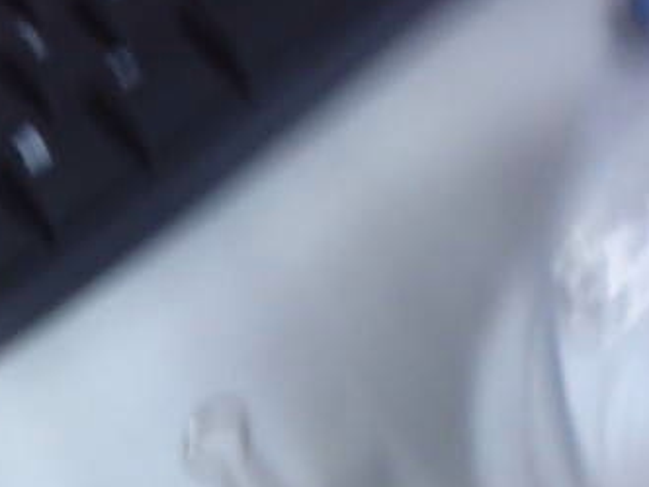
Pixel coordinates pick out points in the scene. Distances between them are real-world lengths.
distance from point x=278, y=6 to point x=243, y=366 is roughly 71 millimeters
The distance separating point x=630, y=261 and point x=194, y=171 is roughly 83 millimeters.
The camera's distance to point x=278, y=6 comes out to 177 millimeters.
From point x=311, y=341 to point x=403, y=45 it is 62 millimeters.
